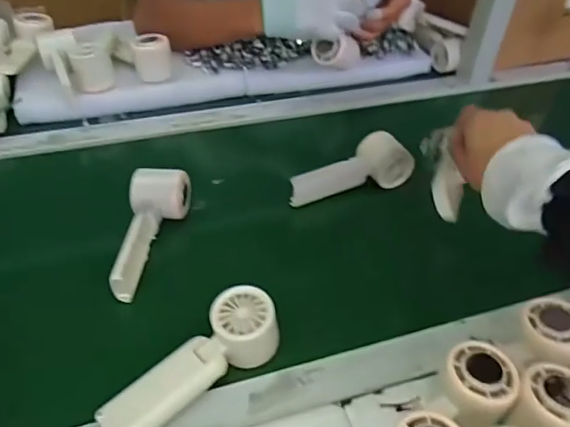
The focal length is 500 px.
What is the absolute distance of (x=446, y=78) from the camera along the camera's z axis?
84.0 cm

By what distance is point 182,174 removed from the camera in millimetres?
569

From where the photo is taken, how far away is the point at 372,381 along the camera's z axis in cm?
44.4

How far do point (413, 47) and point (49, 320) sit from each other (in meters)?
0.711

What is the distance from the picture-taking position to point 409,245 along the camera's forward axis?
0.619m

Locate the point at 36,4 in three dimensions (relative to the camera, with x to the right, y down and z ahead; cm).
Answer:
(-65.8, -55.4, 132.5)

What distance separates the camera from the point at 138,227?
0.516 meters

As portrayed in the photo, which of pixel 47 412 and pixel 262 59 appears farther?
pixel 262 59

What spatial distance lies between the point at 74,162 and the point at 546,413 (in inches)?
26.94

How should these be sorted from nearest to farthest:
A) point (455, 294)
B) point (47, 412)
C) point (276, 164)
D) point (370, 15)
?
point (455, 294)
point (47, 412)
point (370, 15)
point (276, 164)

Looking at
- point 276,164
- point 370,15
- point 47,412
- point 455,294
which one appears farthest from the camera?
point 276,164

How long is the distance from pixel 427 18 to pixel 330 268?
499 millimetres

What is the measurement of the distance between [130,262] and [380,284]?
1.005 ft

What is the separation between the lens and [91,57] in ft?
2.294

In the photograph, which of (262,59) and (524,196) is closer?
(524,196)

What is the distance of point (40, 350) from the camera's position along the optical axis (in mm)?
685

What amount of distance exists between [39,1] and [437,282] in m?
1.274

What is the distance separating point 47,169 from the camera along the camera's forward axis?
74.3 centimetres

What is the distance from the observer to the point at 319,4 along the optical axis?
685mm

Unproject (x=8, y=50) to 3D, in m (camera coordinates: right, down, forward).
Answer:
(-0.413, -0.243, 0.745)

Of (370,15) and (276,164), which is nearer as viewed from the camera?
(370,15)

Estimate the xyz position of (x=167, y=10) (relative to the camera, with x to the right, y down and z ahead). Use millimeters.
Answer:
(-192, -334, 823)

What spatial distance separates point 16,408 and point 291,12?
0.635 m
